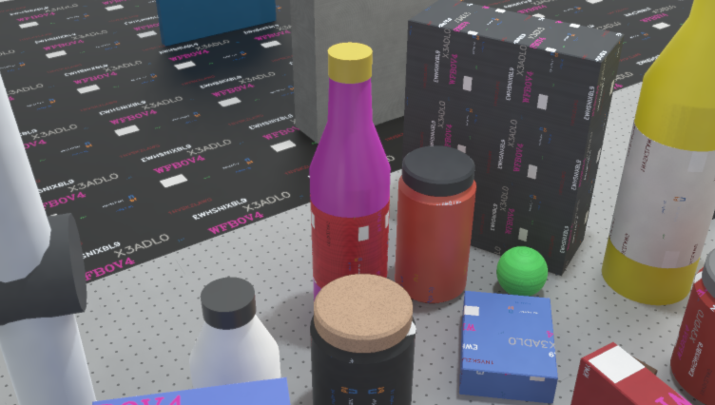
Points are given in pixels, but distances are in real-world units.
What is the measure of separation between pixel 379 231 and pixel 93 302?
0.847 feet

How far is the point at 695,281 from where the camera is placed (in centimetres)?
57.0

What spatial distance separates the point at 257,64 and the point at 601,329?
226.4cm

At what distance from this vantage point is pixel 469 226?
644 millimetres

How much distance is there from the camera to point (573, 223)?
2.251ft

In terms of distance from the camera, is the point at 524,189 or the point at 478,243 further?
the point at 478,243

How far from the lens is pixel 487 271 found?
0.71 m

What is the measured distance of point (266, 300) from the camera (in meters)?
0.68

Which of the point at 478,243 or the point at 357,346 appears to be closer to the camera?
the point at 357,346

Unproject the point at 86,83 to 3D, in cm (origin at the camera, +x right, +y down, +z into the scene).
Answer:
(-88.7, -39.1, 263.8)

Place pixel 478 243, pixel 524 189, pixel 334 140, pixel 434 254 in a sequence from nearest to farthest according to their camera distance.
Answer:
pixel 334 140
pixel 434 254
pixel 524 189
pixel 478 243

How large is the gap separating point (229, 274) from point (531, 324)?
266 millimetres

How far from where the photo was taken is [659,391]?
0.48 m

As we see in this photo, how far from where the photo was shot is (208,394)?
14.99 inches

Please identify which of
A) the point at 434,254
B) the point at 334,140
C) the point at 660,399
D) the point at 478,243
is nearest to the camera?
the point at 660,399

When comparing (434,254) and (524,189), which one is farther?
(524,189)

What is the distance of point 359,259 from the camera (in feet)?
1.98

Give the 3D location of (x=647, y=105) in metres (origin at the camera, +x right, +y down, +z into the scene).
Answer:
(0.219, -0.074, 0.605)

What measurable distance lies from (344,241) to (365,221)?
0.074ft

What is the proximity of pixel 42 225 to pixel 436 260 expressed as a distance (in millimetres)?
332

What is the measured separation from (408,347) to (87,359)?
0.26m

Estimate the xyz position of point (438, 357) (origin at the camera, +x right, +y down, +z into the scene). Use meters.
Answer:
(0.063, 0.121, 0.624)

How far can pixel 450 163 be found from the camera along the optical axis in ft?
2.06
